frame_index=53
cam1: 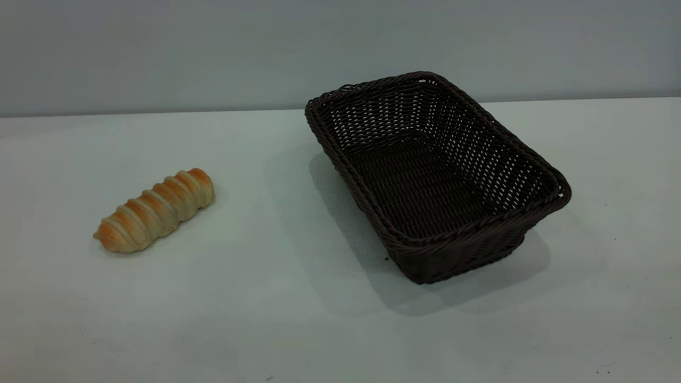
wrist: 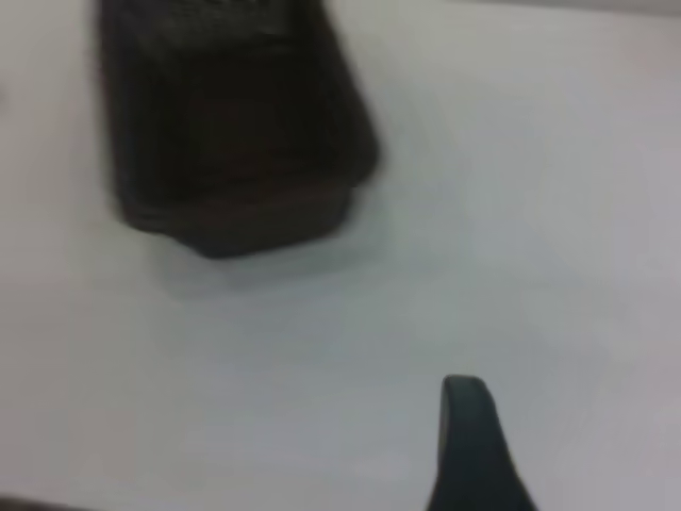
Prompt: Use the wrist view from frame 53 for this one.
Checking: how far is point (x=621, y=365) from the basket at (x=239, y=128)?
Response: 14.3 in

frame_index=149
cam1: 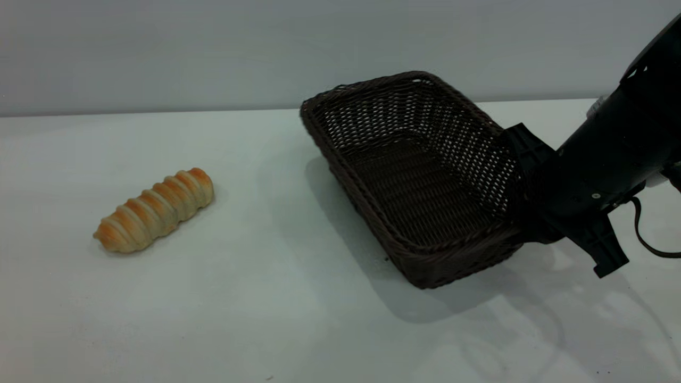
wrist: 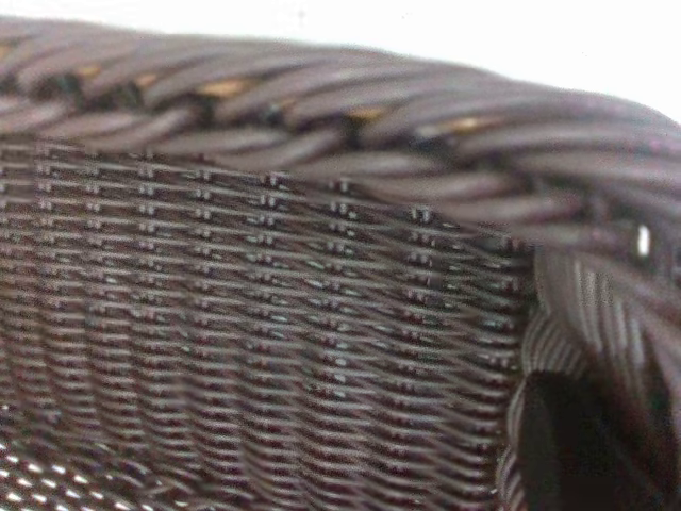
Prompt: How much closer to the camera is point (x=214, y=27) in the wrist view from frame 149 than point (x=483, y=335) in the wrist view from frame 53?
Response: 11.4 in

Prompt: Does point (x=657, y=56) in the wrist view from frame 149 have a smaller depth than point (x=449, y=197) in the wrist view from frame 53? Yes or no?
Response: yes

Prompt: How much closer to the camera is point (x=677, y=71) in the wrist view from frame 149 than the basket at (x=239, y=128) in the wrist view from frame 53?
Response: 16.5 in

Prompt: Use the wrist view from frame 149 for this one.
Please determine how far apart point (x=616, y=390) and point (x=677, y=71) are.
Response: 3.3 in

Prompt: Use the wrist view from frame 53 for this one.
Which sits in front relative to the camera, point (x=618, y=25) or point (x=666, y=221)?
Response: point (x=666, y=221)

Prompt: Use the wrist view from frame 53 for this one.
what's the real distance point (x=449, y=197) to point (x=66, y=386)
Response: 13.4 in

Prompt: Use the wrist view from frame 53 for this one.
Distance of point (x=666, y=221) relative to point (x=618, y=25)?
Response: 10.1 in

